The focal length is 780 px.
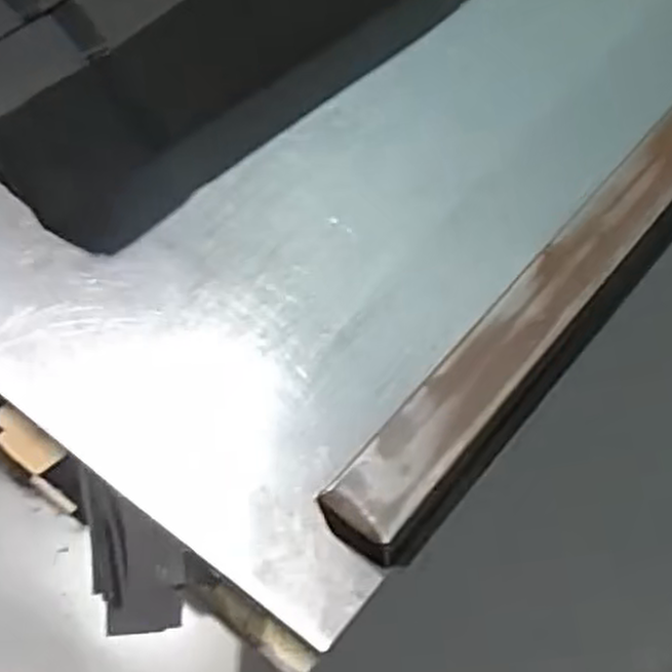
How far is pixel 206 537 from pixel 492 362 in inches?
7.57

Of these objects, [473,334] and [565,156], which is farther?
[565,156]

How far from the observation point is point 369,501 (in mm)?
382

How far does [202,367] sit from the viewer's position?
50.7cm

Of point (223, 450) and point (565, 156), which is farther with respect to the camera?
point (565, 156)

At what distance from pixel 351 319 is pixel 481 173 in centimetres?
15.1

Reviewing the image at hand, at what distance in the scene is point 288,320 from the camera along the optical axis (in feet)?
1.693

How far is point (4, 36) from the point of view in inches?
19.26

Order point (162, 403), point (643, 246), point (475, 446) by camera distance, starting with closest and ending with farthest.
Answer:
1. point (475, 446)
2. point (643, 246)
3. point (162, 403)

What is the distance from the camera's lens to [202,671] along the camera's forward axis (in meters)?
1.214

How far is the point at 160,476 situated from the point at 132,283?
0.452ft

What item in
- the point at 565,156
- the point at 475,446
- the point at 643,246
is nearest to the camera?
the point at 475,446

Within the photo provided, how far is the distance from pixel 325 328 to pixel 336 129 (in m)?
0.172

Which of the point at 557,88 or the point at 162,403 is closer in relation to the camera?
the point at 162,403

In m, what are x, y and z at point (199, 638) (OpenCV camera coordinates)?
(-0.202, 0.454, 1.231)

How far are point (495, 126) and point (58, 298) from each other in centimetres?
33.7

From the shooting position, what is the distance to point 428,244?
1.798ft

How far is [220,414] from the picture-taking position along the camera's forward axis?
492 mm

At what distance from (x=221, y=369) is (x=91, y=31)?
0.761 ft

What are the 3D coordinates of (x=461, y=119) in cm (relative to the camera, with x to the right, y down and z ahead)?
(9.7, -16.7, 58.5)

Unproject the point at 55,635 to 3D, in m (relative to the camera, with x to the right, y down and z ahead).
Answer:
(-0.418, 0.447, 1.236)

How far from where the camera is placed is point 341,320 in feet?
1.701

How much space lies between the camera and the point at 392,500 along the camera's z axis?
1.254 ft
